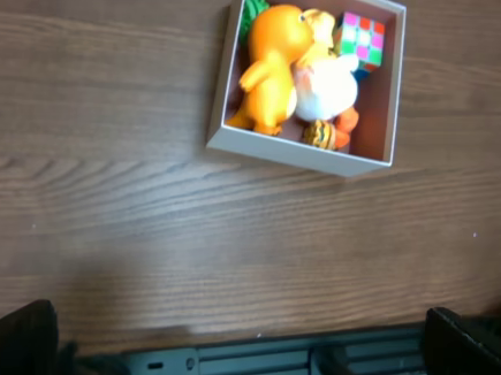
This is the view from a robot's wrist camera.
From the tips of the fingers, how far forward along the approach axis is the green toy at pixel 255,2?
0.402 m
From the camera, how far is the colour cube?
0.448 m
How far would my fingertips travel in a straight line to get to the orange toy at pixel 280,37?
0.349 m
Checking alignment with the green toy at pixel 255,2: does the arm go left or right?
right
Determine, in the wrist camera frame, whether the TCP must shift up or down to point straight at the green toy at pixel 255,2.
up
Do we move right or left to line up with the colour cube?
right
In the wrist image, what vertical offset does the colour cube have from the end effector's pointing axis?
0.043 m up
